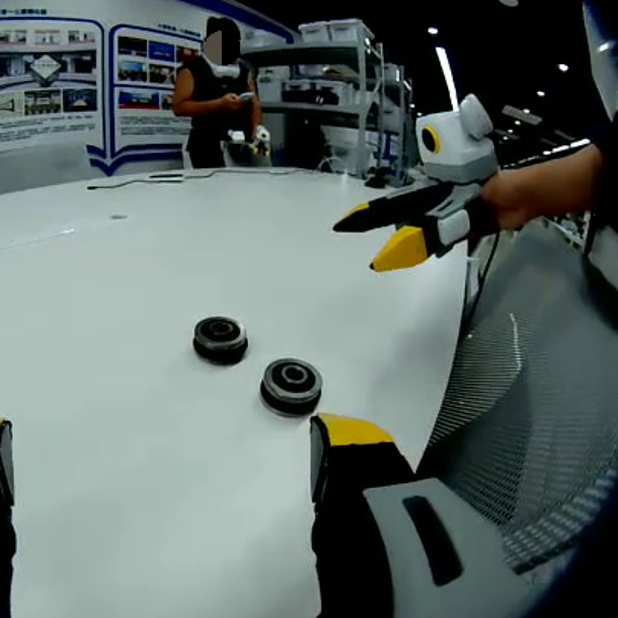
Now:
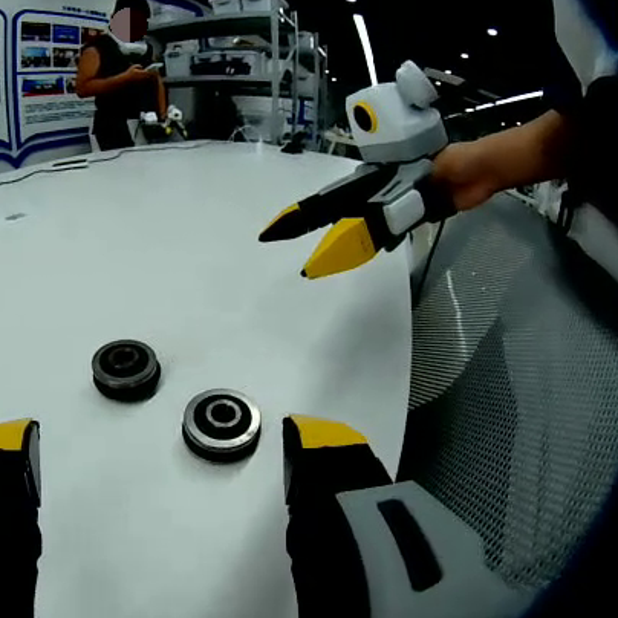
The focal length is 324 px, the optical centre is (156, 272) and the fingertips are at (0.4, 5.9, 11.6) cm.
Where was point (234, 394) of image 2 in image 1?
[302, 363]
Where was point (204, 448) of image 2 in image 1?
[278, 399]
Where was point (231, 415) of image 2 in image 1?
[300, 376]
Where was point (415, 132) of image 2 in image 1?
[470, 159]
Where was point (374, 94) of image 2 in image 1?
[439, 120]
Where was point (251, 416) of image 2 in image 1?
[315, 379]
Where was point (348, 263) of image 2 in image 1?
[406, 263]
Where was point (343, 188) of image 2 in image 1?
[407, 196]
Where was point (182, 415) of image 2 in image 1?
[262, 374]
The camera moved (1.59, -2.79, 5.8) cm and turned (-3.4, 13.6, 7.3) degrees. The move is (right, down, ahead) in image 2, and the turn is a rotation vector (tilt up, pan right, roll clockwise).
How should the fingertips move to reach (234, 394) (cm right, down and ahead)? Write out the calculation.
Same point in image 1: (302, 363)
Lens distortion: large, but it mostly cancels out here
With the camera's turn undone = (302, 363) rotated by (3.4, -13.6, -7.3) degrees = (224, 324)
Parallax in y = 324 − 394 = -70 px
Pixels from centre = 324 − 272 = 52 px
Depth = (focal length × move down − pixels from centre × move ahead) / parallax = (324 × (-2.79) − 52 × 5.8) / (-70) = (-903.96 − 301.6) / (-70) = -1205.56 / (-70) = 17.2 cm
Right of the camera ≈ 4.5 cm
Down from the camera ≈ 7.0 cm
From the fingertips = (right, down, depth) − fingertips = (4.5, 7.0, 17.2) − (0.4, 5.9, 11.6) = (4.1, 1.1, 5.6) cm
Between the fingers? no
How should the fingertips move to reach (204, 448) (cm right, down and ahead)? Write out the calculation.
Same point in image 1: (278, 399)
Lens distortion: too large to triangulate
Depth by eye ≈ 14.5 cm
Right of the camera ≈ 2.4 cm
Down from the camera ≈ 8.9 cm
From the fingertips = (right, down, depth) − fingertips = (2.4, 8.9, 14.5) − (0.4, 5.9, 11.6) = (2.0, 3.0, 2.9) cm
Between the fingers? no
